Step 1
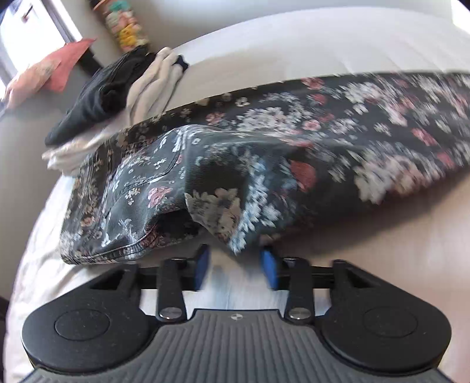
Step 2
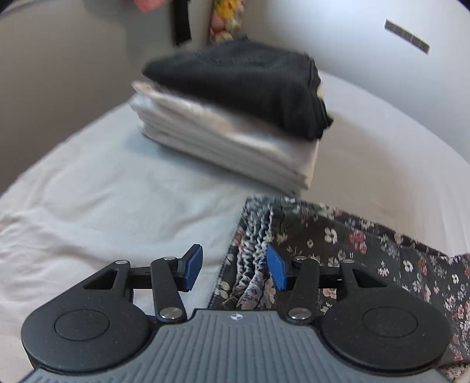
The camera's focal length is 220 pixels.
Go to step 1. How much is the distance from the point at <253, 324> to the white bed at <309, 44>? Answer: ~520 millimeters.
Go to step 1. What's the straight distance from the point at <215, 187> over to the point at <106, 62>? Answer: ~2080 millimeters.
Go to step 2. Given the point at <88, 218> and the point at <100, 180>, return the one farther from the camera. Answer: The point at <100, 180>.
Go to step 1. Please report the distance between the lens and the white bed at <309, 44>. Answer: ~380 millimeters.
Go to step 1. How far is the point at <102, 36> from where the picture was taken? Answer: ~1309 millimeters.
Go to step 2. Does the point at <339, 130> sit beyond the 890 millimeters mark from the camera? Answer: No.
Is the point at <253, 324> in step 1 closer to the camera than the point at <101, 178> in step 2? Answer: Yes.
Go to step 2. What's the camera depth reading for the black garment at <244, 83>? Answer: ~229 millimeters.
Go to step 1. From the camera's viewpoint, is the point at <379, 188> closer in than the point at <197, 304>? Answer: Yes.
